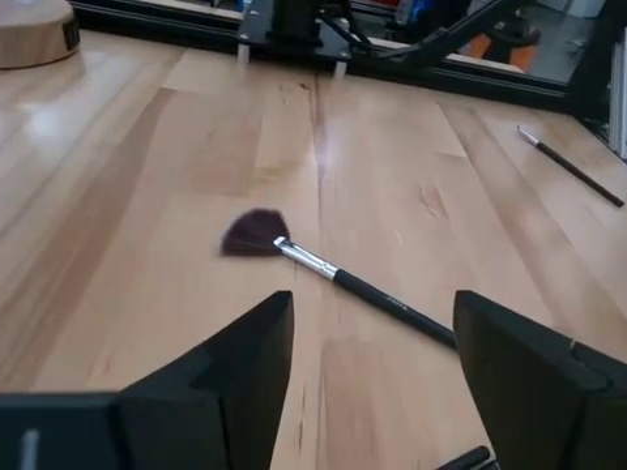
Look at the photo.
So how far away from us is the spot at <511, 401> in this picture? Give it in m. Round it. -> 0.08 m
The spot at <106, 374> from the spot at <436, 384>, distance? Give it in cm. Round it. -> 14 cm
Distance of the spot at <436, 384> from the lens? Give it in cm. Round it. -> 19 cm
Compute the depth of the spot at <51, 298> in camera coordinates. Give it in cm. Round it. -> 19 cm
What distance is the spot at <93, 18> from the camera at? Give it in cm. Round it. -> 45 cm
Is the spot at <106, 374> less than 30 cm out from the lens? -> Yes
